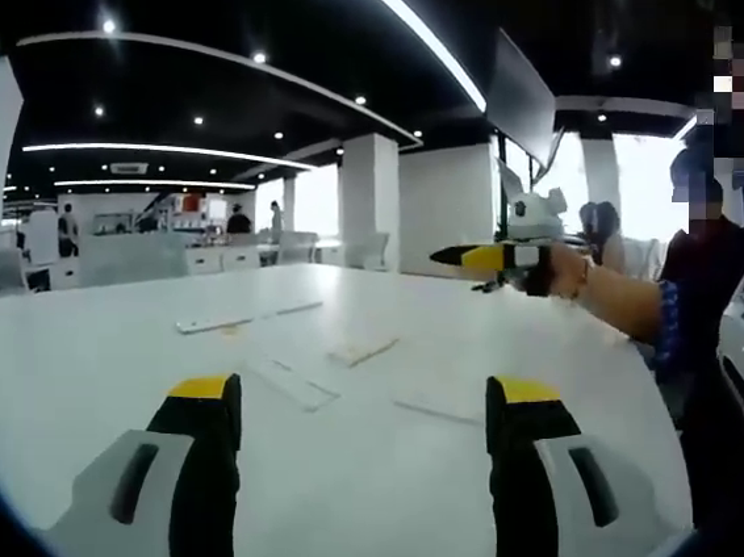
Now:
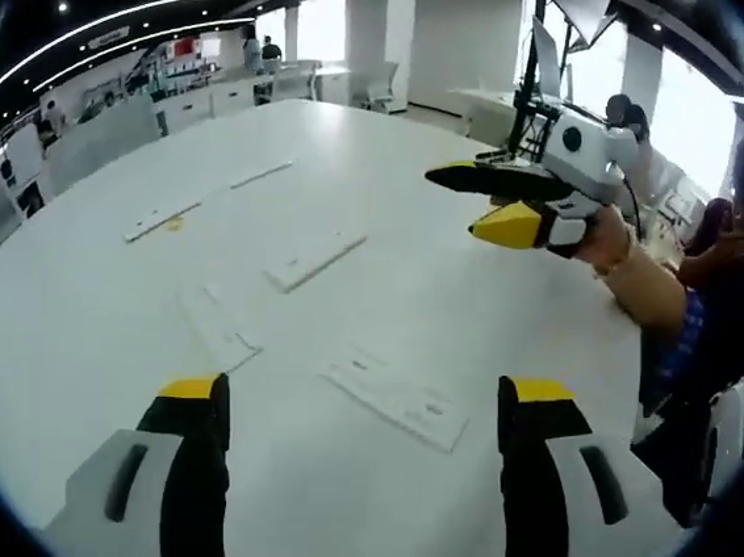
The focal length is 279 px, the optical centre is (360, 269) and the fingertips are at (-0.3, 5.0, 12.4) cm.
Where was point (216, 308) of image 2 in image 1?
[290, 372]
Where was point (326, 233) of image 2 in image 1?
[370, 335]
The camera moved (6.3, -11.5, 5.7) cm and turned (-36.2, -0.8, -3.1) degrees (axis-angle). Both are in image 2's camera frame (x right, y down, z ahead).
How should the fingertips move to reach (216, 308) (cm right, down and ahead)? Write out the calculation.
Match in image 1: (290, 372)
Lens distortion: noticeable, but triangulation still works here
Corrected for the turn = (290, 372) rotated by (36.2, 0.8, 3.1) degrees = (295, 186)
Disparity in y = 186 − 308 = -122 px
Pixels from centre = 186 − 269 = -83 px
Depth = (focal length × move down − pixels from centre × move ahead) / disparity = (279 × (-11.5) − (-83) × 5.7) / (-122) = (-3208.5 − (-473.1)) / (-122) = -2735.4 / (-122) = 22.4 cm
Right of the camera ≈ -12.9 cm
Down from the camera ≈ 3.5 cm
Offset = (right, down, depth) − fingertips = (-12.9, 3.5, 22.4) − (-0.3, 5.0, 12.4) = (-12.6, -1.5, 10.0) cm
Would closing now pinch that exact spot? no
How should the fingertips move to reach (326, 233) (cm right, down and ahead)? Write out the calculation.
Match in image 1: (370, 335)
Lens distortion: small
Corrected for the turn = (370, 335) rotated by (36.2, 0.8, 3.1) degrees = (376, 152)
Disparity in y = 152 − 233 = -81 px
Pixels from centre = 152 − 269 = -117 px
Depth = (focal length × move down − pixels from centre × move ahead) / disparity = (279 × (-11.5) − (-117) × 5.7) / (-81) = (-3208.5 − (-666.9)) / (-81) = -2541.6 / (-81) = 31.4 cm
Right of the camera = (x − centre x) × depth / focal length = (326 − 360) × 31.4 / 279 = -3.8 cm
Down from the camera = (y − centre y) × depth / focal length = (233 − 269) × 31.4 / 279 = -4.1 cm
Offset = (right, down, depth) − fingertips = (-3.8, -4.1, 31.4) − (-0.3, 5.0, 12.4) = (-3.5, -9.1, 19.0) cm
Would closing now pinch that exact spot? no
